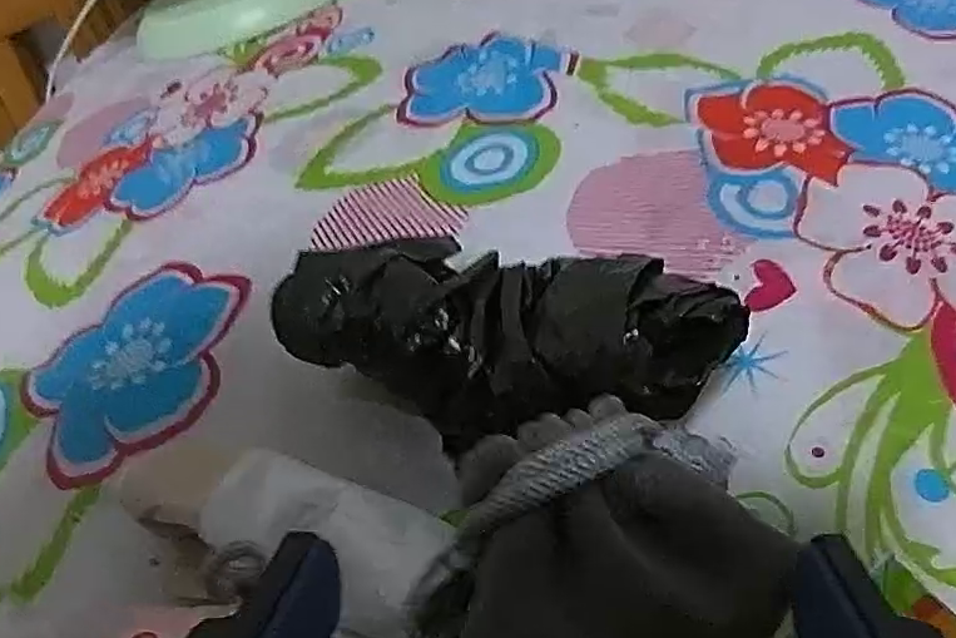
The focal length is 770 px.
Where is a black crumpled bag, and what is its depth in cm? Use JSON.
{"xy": [509, 347], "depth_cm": 16.2}
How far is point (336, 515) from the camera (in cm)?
14.7
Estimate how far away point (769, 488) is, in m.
0.160
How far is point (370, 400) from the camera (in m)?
0.193
